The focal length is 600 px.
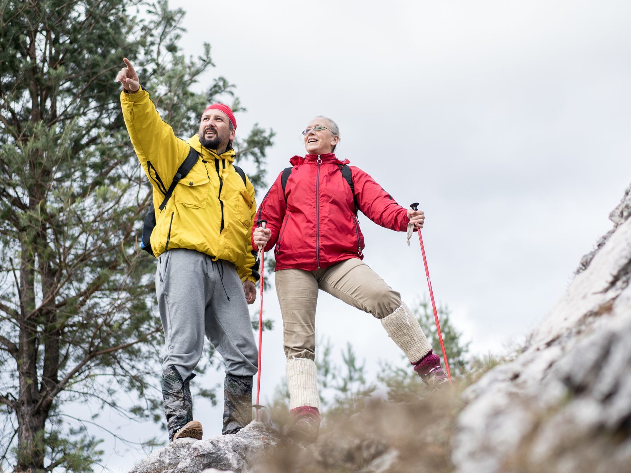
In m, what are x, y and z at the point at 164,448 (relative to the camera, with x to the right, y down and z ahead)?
(-0.98, 1.37, 3.90)

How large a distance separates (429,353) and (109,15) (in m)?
8.43

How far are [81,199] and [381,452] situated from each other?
6.47m

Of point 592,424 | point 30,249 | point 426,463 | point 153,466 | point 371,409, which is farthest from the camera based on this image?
point 30,249

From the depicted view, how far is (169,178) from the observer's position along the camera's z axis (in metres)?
4.47

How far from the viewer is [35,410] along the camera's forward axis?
8479mm

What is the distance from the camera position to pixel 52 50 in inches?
378

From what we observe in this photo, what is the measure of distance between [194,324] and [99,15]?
7462 mm

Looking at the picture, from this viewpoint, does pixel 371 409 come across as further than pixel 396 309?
No

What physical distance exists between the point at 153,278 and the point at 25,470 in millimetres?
2865

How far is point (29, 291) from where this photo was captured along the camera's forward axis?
8.58 metres

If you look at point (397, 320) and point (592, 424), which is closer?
point (592, 424)

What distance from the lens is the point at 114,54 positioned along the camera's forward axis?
9492 millimetres

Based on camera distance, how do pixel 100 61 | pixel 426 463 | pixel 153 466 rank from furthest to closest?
1. pixel 100 61
2. pixel 153 466
3. pixel 426 463

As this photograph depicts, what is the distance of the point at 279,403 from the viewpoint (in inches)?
147

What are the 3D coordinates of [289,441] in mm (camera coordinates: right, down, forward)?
(-149, 1158, 3387)

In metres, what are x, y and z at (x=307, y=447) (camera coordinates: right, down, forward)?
(-0.04, 1.06, 3.01)

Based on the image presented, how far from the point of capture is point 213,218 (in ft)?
14.6

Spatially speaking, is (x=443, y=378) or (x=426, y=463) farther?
(x=443, y=378)

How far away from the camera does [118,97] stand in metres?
10.0

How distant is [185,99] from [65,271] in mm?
2989

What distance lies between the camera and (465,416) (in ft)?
6.97

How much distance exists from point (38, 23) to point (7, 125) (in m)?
1.67
